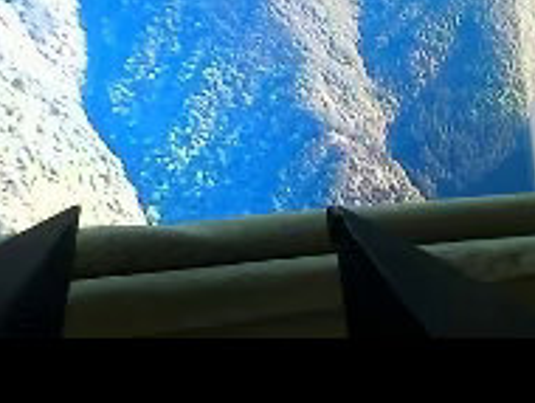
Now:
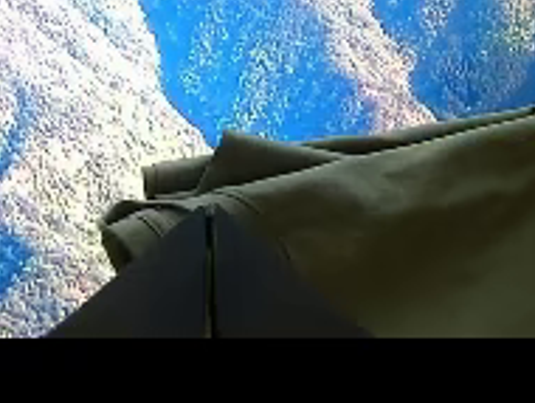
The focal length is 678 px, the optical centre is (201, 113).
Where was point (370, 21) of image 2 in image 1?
[353, 56]
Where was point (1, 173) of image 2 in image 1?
out of view
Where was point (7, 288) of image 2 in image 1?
out of view
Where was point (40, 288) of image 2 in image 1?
out of view
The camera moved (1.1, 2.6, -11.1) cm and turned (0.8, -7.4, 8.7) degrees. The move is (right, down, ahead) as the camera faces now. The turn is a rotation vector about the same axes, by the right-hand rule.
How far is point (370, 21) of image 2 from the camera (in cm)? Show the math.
Match in image 1: (353, 56)
Lens distortion: small
With the camera's turn undone = (353, 56) rotated by (-0.8, 7.4, -8.7) degrees = (437, 34)
Parallax in x = 437 − 370 = 67 px
Pixels from centre = 437 − 201 = 236 px
Depth = (focal length × move right − pixels from centre × move ahead) / parallax = (678 × 1.1 − 236 × (-11.1)) / 67 = (745.8 − (-2619.6)) / 67 = 3365.4 / 67 = 50.2 cm
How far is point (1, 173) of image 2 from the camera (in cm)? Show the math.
Match in image 1: out of view, so can't triangulate
Depth ≈ 45.5 cm
